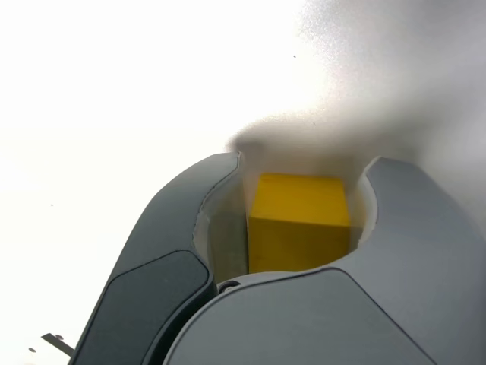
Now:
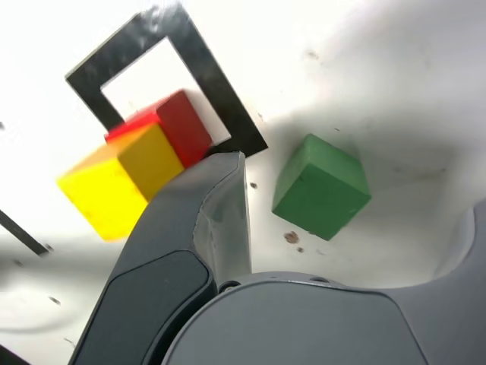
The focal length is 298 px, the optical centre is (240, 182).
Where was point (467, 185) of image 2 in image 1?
out of view
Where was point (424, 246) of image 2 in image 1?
out of view
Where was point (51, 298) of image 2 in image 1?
out of view
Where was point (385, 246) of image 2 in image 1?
out of view
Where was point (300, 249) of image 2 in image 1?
out of view
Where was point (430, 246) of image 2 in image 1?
out of view
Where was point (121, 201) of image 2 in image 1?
out of view
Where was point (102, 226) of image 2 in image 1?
out of view
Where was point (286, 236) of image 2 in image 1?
out of view
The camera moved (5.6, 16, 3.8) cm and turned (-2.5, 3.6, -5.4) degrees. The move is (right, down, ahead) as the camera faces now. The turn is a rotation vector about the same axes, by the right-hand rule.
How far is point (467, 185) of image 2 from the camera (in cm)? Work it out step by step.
In image 1: out of view, so can't triangulate
Estimated depth ≈ 18.5 cm
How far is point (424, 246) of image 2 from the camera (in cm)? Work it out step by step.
In image 1: out of view, so can't triangulate
Estimated depth ≈ 21.7 cm
